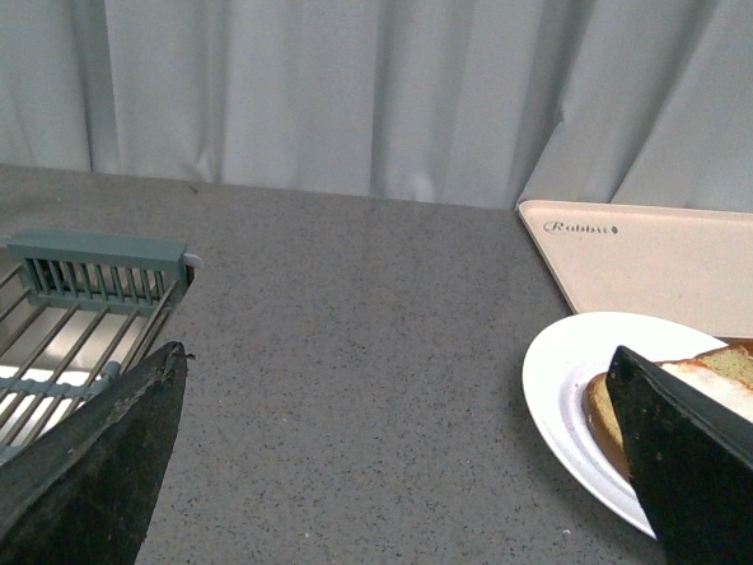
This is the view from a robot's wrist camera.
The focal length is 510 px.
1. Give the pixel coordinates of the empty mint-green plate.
empty mint-green plate not visible
